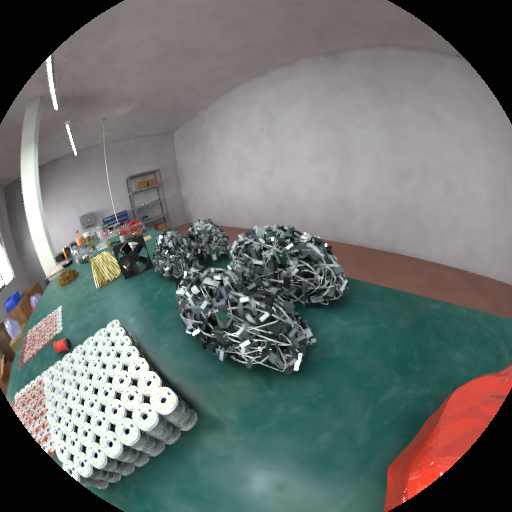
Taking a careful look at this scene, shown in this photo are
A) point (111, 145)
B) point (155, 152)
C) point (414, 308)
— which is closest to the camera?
point (414, 308)

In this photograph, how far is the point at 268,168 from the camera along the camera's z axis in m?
2.652

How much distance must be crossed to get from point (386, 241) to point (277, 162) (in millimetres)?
2029

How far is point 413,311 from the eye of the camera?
22.2cm

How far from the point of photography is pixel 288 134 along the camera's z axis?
2151mm

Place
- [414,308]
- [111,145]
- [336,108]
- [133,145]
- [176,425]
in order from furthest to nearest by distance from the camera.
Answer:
1. [133,145]
2. [111,145]
3. [336,108]
4. [414,308]
5. [176,425]

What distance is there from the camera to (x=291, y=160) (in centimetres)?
233.5

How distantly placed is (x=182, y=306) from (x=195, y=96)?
12.901 feet

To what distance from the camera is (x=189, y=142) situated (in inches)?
143.69

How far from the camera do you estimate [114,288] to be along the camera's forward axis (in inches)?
17.17

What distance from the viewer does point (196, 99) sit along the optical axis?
7.788ft

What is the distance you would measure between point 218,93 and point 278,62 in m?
1.434

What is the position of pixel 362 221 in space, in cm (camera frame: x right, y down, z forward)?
(145.7, -47.2, 203.4)

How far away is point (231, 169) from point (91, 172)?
3684 millimetres

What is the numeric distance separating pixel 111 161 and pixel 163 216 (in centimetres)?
223.6

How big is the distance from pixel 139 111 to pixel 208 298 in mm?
4138

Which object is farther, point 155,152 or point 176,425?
point 155,152

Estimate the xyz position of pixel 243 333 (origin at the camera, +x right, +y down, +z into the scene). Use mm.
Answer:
(-15, 91, 189)

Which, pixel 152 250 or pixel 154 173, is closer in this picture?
pixel 152 250

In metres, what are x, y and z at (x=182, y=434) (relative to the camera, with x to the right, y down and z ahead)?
(-0.086, 0.209, 0.111)

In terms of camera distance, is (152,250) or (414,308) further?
(152,250)

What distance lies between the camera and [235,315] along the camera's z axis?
208 mm

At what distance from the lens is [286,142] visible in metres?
2.238
